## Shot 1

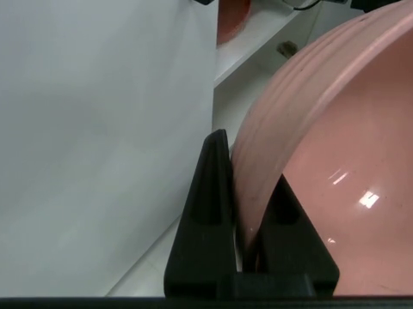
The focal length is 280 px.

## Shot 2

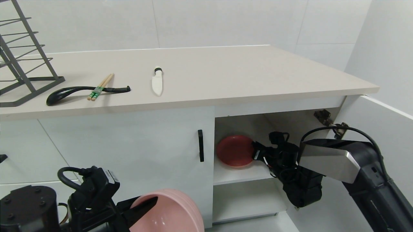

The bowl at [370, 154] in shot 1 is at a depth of 0.14 meters.
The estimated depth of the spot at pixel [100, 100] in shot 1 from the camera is 0.22 meters.
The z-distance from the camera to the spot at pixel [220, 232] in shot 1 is 0.07 meters.
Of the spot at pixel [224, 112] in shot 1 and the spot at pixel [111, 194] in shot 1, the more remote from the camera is the spot at pixel [224, 112] in shot 1.
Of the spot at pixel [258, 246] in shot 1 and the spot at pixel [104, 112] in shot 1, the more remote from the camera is the spot at pixel [104, 112] in shot 1.
